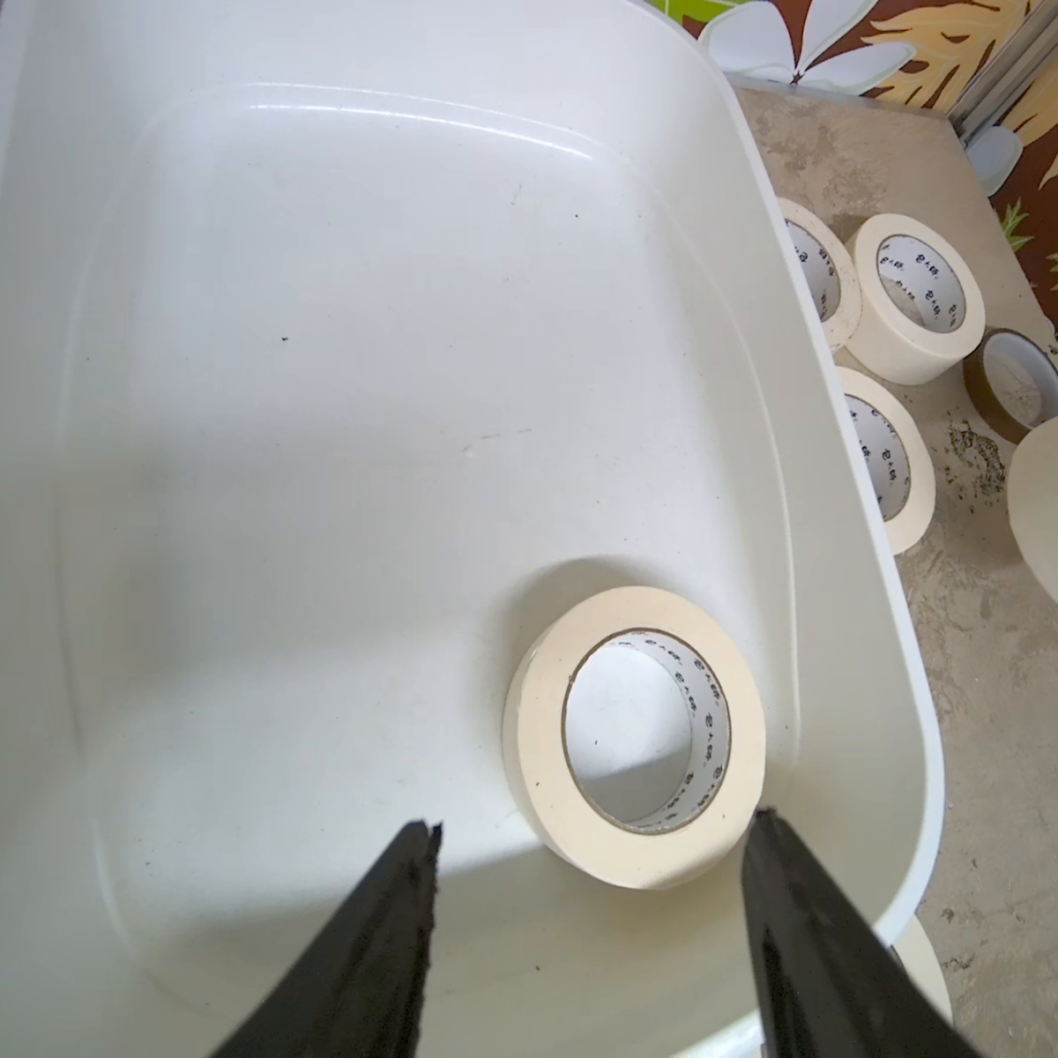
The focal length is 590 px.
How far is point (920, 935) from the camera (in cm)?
27.3
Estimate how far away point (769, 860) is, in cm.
8.7
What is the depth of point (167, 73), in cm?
29.4
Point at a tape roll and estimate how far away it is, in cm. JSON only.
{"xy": [659, 850], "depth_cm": 24.3}
